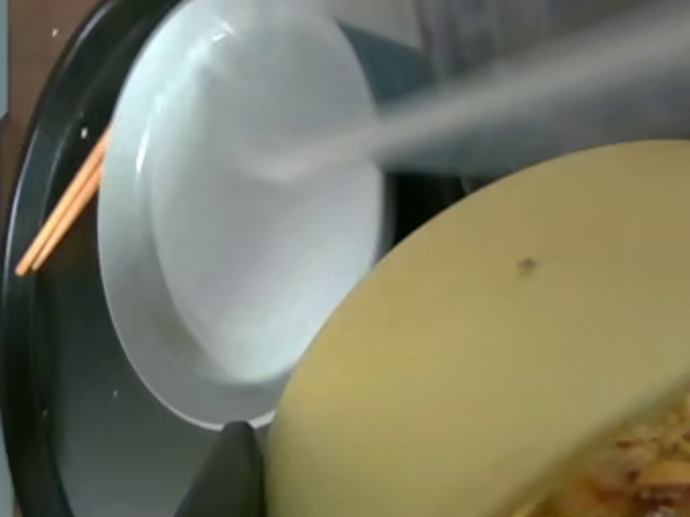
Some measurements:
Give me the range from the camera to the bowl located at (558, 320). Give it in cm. The bowl located at (558, 320) sits about 6.7 centimetres away.
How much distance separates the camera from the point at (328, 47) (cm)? Maybe 25.5 centimetres.
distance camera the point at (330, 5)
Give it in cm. 25.0 centimetres from the camera.
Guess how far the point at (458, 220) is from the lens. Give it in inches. I'd estimate 3.5 inches.
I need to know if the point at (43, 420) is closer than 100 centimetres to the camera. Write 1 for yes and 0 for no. 1
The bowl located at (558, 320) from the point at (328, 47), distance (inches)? Approximately 8.3 inches.
